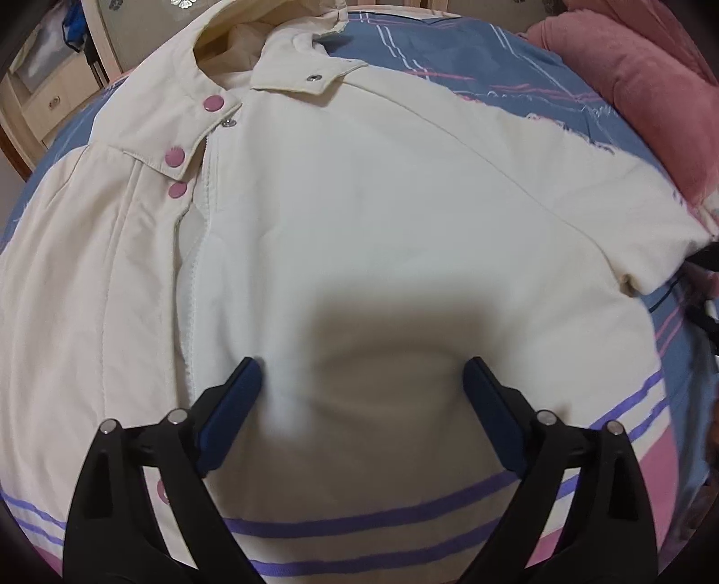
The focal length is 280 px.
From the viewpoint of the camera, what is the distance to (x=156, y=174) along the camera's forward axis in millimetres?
134

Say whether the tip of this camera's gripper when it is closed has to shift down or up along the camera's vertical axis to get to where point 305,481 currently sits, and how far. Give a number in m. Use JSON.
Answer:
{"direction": "down", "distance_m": 0.040}

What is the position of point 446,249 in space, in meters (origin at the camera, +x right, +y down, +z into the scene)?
(0.035, -0.015, 0.109)

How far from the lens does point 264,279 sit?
10.8cm

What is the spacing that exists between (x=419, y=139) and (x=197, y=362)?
15.1cm

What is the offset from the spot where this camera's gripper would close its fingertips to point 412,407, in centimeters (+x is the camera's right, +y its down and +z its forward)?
(2.0, 1.2, -3.3)

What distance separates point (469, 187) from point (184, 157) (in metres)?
0.167

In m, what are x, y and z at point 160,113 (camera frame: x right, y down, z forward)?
(-0.134, -0.116, 0.121)

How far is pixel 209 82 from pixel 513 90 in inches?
13.17

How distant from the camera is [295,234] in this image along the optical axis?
0.114 m

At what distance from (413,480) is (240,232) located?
0.130 m

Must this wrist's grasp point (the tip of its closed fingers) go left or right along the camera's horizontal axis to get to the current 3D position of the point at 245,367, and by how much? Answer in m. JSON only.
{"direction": "left", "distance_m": 0.041}

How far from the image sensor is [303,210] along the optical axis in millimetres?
118

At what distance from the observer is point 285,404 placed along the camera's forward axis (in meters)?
0.094

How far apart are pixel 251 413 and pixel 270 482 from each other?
0.030 m

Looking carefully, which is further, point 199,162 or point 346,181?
point 199,162

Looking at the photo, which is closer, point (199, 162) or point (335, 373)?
point (335, 373)

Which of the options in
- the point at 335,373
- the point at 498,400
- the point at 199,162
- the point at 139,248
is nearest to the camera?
the point at 498,400

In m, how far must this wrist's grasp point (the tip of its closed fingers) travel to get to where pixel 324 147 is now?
0.110

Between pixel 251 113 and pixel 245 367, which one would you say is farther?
pixel 251 113

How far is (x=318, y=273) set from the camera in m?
0.106

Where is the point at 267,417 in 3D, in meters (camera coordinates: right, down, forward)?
(-0.035, 0.050, 0.093)

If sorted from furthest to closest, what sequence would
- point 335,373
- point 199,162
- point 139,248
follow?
point 199,162 > point 139,248 > point 335,373

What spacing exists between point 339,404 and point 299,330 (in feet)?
0.103

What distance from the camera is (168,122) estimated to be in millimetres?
125

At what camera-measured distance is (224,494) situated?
3.09 inches

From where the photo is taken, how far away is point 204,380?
94mm
